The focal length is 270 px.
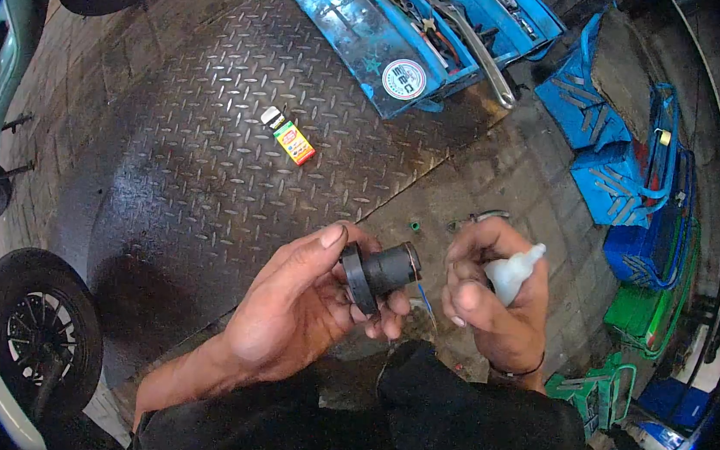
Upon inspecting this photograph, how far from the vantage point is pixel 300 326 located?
0.18 metres

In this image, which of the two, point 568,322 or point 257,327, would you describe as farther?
point 568,322

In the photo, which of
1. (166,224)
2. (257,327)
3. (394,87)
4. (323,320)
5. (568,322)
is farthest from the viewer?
(568,322)

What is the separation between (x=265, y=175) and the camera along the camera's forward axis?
0.48 metres

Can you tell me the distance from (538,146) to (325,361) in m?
0.71

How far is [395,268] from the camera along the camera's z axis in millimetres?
153

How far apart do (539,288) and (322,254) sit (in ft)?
0.49

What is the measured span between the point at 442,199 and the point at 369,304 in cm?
40.7

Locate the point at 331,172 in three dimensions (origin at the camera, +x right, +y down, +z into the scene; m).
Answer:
(-0.053, -0.098, 0.490)

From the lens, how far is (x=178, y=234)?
0.47 meters

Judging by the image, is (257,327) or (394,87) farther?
(394,87)

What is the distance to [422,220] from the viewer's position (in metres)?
0.51

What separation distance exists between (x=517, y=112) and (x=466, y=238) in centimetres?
56.2

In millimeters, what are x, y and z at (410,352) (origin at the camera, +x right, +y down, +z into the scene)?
(99, 250, 475)

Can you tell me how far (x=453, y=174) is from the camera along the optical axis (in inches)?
20.43

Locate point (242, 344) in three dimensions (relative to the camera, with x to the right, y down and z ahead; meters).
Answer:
(-0.074, 0.077, 0.146)

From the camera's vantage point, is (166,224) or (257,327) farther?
(166,224)

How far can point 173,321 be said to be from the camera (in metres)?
0.46

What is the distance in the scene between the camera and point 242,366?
0.15 metres

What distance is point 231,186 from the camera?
0.47 metres

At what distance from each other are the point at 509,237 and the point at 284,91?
482 millimetres

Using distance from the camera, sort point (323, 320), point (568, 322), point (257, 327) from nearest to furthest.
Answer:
point (257, 327) → point (323, 320) → point (568, 322)

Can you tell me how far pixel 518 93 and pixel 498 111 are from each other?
10.1cm
